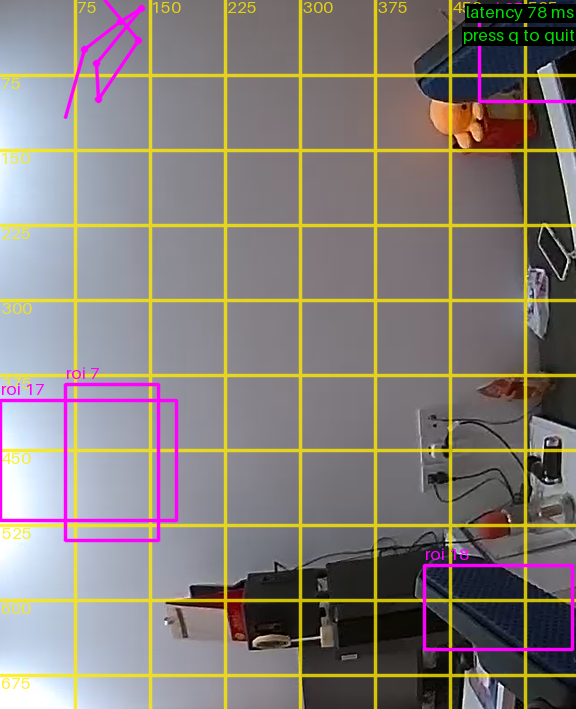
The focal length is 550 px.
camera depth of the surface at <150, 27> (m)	1.5
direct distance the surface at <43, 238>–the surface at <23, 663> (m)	1.5
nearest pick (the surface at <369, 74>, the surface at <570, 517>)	surface at <570, 517>
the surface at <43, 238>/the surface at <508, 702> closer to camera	surface at <508, 702>
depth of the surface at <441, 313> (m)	1.5
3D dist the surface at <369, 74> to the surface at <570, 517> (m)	1.4
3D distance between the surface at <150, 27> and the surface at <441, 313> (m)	1.3
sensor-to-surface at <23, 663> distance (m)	1.6
